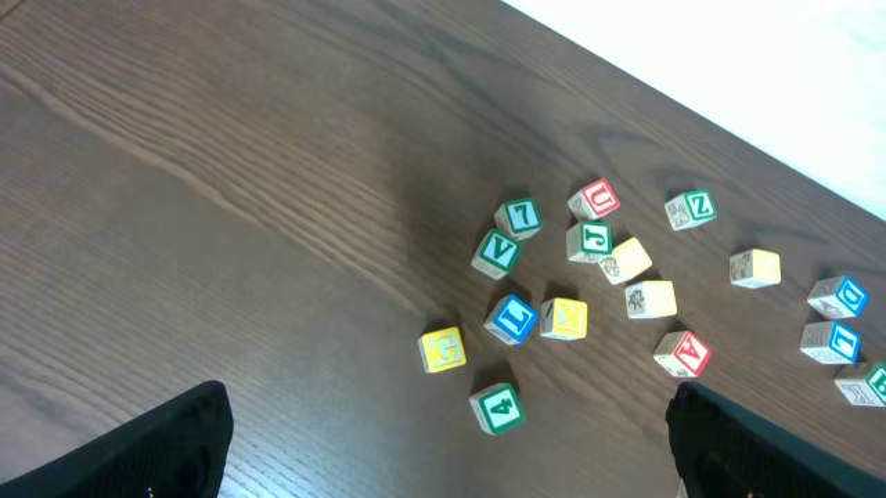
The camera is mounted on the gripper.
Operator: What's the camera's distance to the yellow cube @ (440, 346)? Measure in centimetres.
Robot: roughly 35.4 cm
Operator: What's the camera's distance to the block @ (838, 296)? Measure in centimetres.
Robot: roughly 43.3 cm
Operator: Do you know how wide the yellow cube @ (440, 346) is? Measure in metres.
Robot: roughly 0.033 m
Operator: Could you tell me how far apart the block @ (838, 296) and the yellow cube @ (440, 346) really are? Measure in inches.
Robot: roughly 15.6 in
